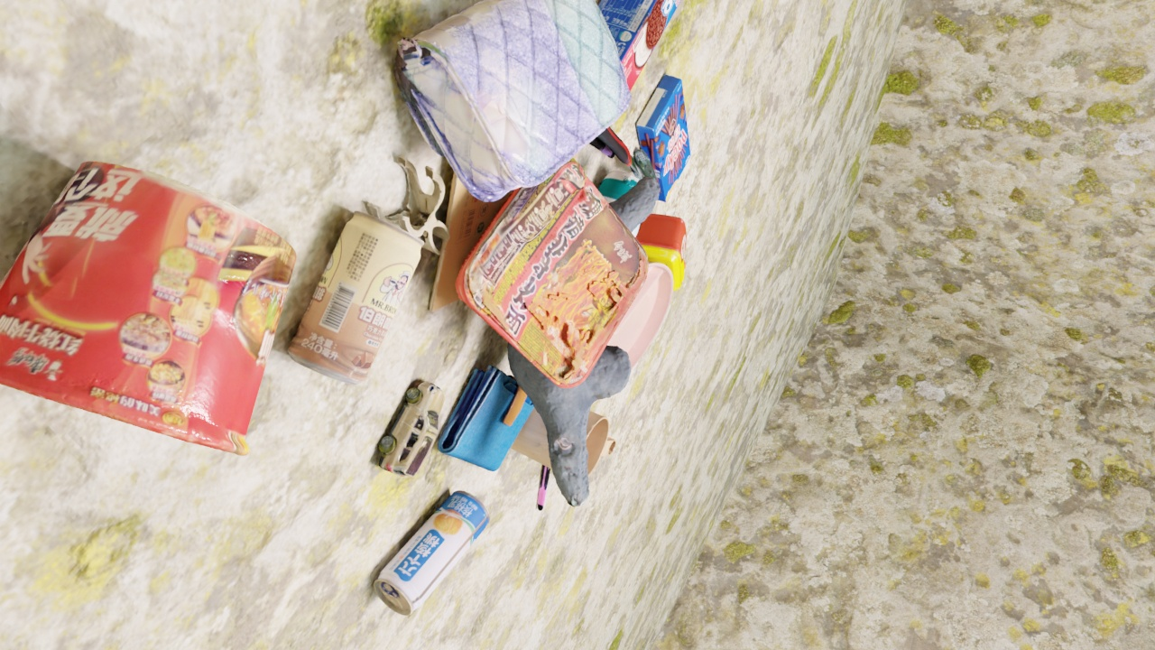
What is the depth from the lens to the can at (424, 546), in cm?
87.0
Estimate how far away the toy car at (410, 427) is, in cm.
76.8
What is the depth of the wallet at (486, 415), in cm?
90.5
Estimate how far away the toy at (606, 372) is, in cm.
86.8
